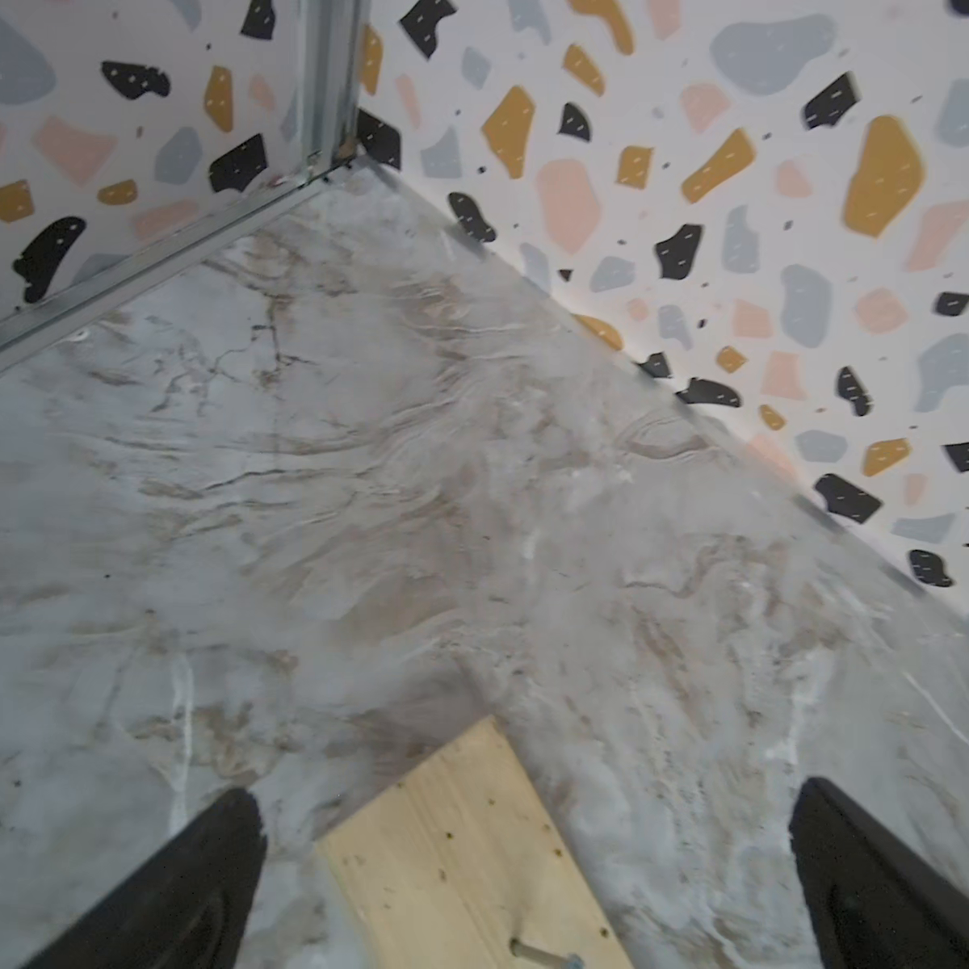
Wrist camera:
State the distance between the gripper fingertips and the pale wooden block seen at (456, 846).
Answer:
It measures 14.3 centimeters.
